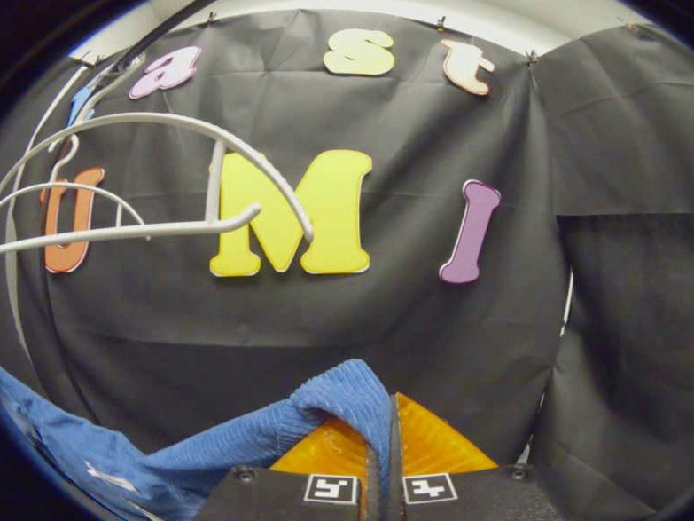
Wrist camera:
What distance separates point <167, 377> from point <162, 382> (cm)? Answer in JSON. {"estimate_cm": 2.4}
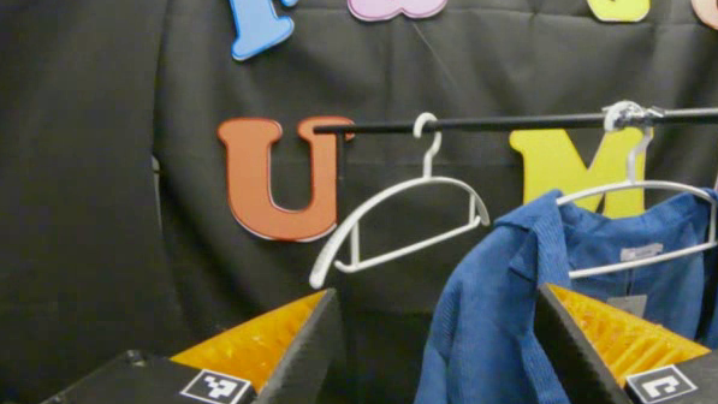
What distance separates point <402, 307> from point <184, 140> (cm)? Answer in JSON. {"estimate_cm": 61.2}
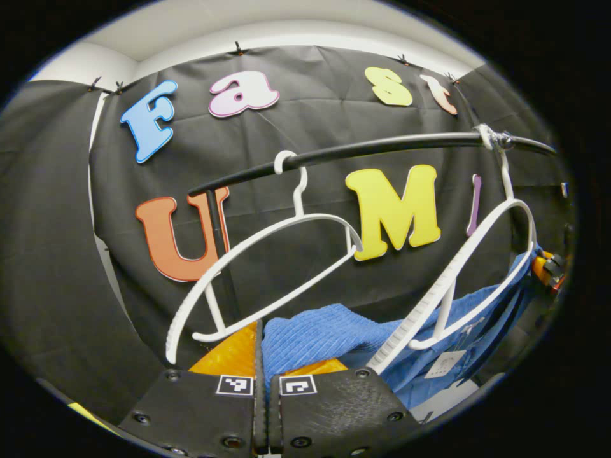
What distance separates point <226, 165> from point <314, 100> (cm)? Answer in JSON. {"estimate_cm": 35.3}
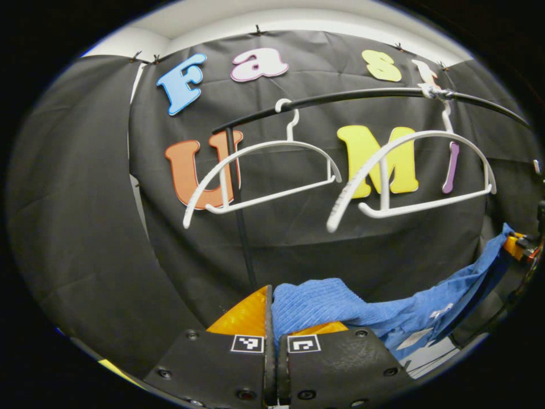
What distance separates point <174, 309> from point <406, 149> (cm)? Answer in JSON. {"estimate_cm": 120.8}
